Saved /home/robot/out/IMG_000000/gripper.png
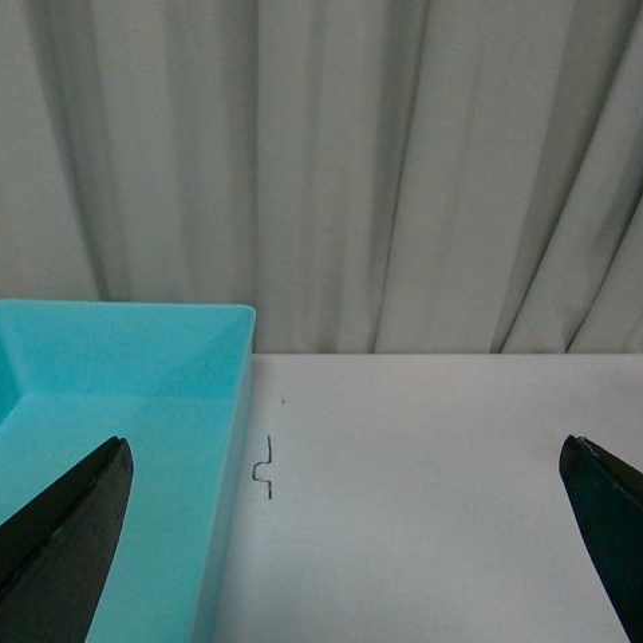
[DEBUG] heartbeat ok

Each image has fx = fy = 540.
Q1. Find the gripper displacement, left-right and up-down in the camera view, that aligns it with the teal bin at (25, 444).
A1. It needs 0.241 meters left and 0.251 meters down.

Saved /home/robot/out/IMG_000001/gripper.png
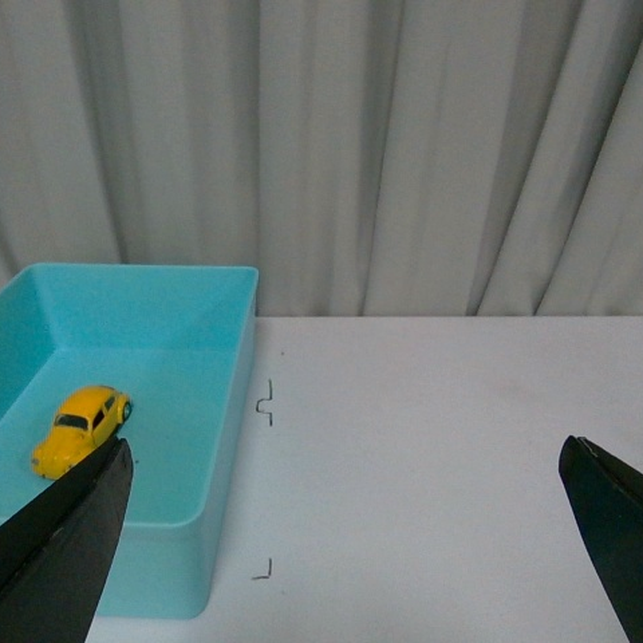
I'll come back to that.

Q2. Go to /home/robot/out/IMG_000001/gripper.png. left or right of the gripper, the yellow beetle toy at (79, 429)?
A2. It's left for the yellow beetle toy at (79, 429).

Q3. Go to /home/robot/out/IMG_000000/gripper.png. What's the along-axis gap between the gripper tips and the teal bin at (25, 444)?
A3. Close to 0.276 meters.

